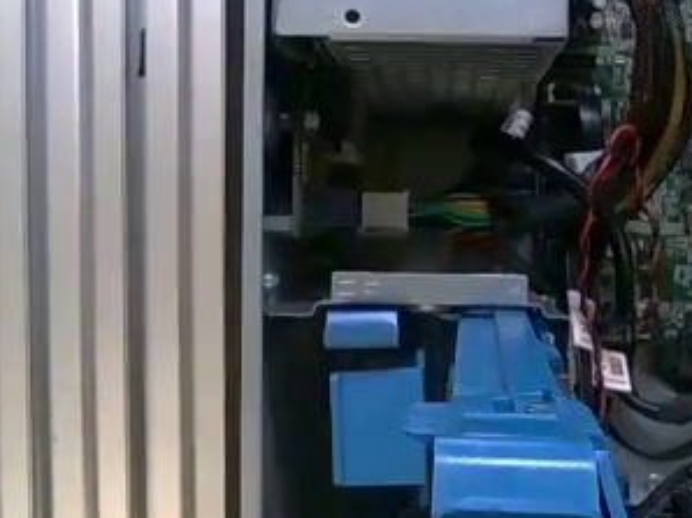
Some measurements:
Question: What's the distance between the surface at 672,449 and the surface at 637,168? A rough figure will do.
Answer: 13 cm

Question: Depth reading at the surface at 472,449? A rough figure will do.
Answer: 11 cm

Question: Give me the range from the camera to the surface at 349,177. A rough figure will do.
Answer: 24 cm

Question: How far back from the surface at 495,447 is the surface at 440,133 along the optical axis? A rough figure will do.
Answer: 22 cm

